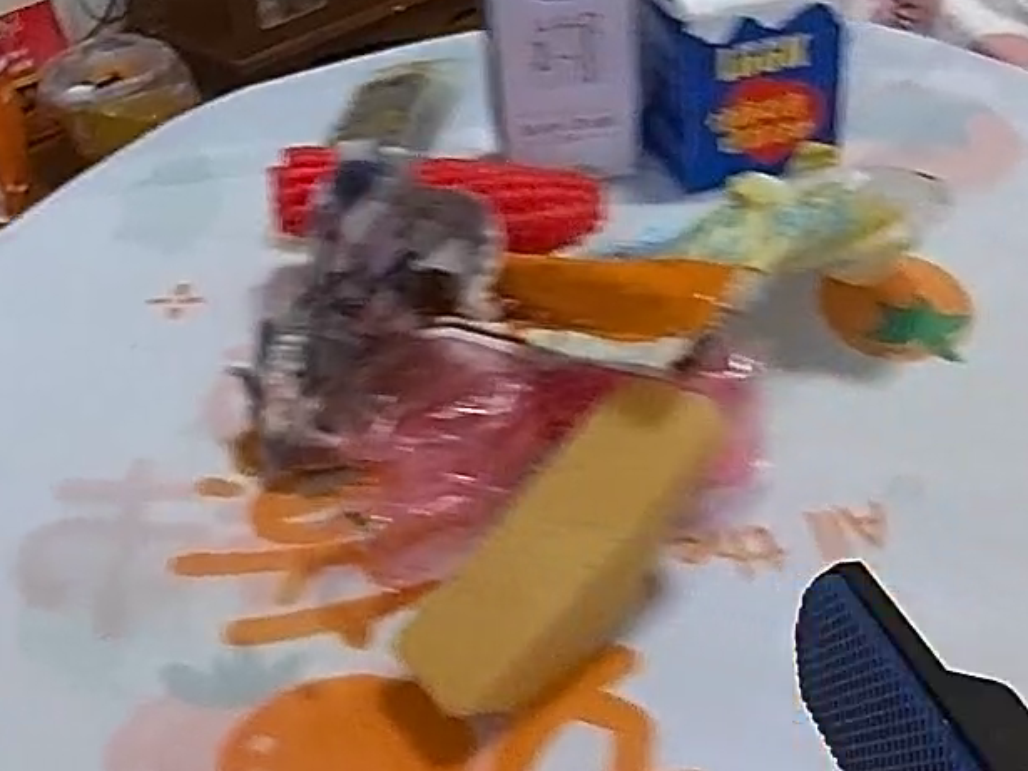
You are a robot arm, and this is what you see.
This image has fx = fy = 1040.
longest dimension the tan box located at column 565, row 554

close to 90 millimeters

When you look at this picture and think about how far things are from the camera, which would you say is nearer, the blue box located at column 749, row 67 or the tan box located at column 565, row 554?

The tan box, by the look of it.

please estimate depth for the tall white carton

363 millimeters, roughly.

